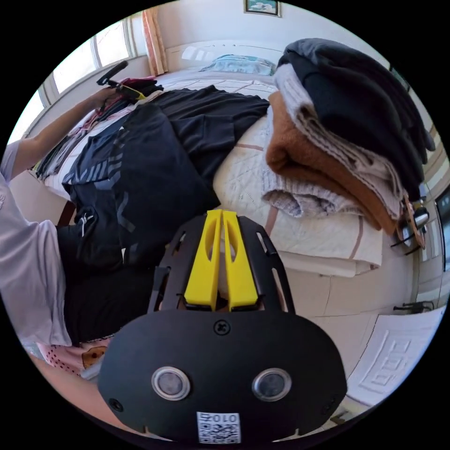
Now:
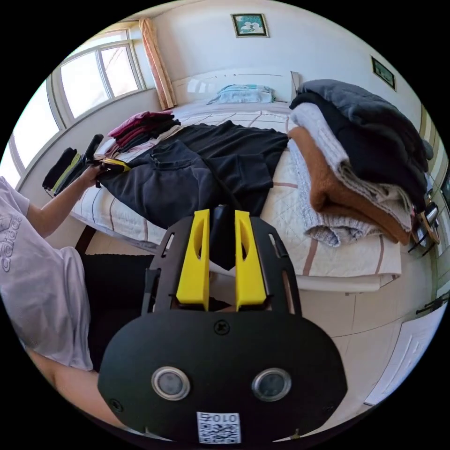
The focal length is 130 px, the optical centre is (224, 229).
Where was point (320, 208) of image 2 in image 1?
[279, 168]
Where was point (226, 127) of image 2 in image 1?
[207, 91]
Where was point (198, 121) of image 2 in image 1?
[183, 86]
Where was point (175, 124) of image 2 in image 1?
[157, 89]
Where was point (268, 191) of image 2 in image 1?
[229, 152]
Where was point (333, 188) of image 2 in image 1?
[294, 143]
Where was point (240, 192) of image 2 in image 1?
[195, 152]
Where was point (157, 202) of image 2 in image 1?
[118, 166]
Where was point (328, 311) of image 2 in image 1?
[302, 290]
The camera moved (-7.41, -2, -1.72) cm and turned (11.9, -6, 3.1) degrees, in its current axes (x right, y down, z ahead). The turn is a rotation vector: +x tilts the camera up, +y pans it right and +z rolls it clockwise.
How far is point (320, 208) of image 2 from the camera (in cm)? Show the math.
Match in image 1: (279, 168)
Lens distortion: too large to triangulate
Depth ≈ 19.0 cm
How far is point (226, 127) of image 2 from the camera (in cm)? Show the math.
Match in image 1: (207, 91)
Lens distortion: too large to triangulate
Depth ≈ 55.9 cm
